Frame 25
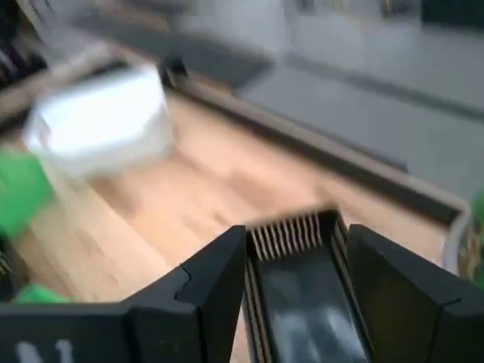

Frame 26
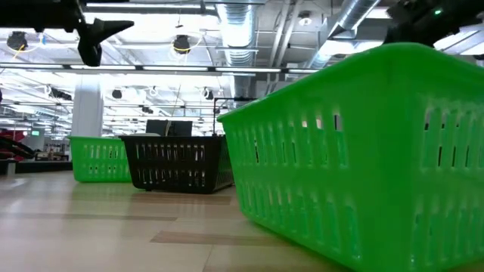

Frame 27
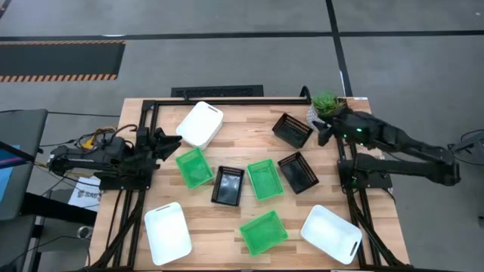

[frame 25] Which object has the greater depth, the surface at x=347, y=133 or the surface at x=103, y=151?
The surface at x=347, y=133.

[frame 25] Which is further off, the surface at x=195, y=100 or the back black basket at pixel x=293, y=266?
The surface at x=195, y=100.

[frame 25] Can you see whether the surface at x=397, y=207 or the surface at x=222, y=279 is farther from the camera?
The surface at x=397, y=207.

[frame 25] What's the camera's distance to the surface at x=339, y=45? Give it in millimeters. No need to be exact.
2280 mm.

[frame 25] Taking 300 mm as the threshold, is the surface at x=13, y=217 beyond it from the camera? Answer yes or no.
Yes.

